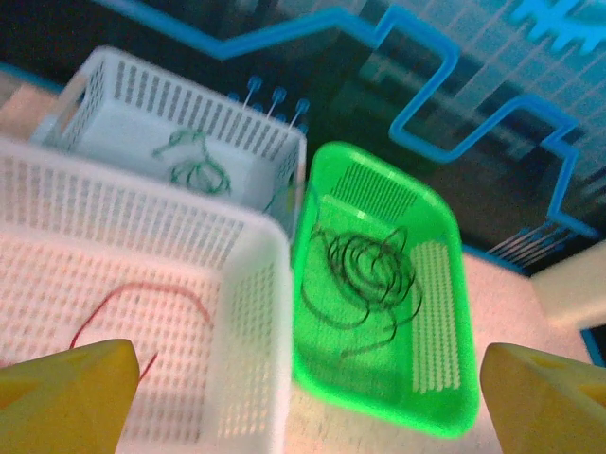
Need depth of the white basket near (87,227) from the camera.
15.3 inches
What's the left-right separation from the fingertips to the white basket near (87,227)?
left by 9.3 inches
